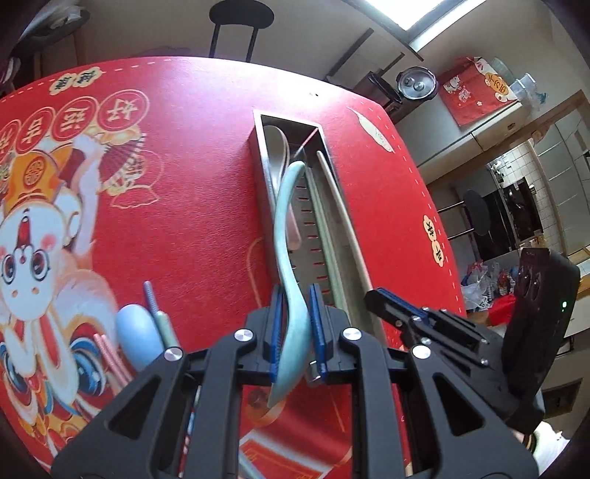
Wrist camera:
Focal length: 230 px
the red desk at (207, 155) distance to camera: 22.9 centimeters
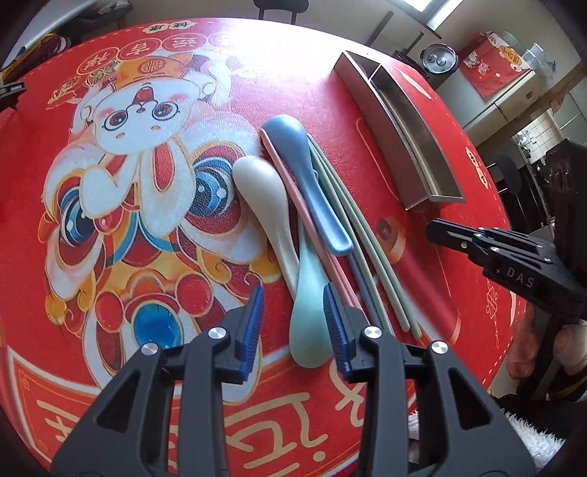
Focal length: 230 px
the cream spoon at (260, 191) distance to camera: 15.6 centimeters
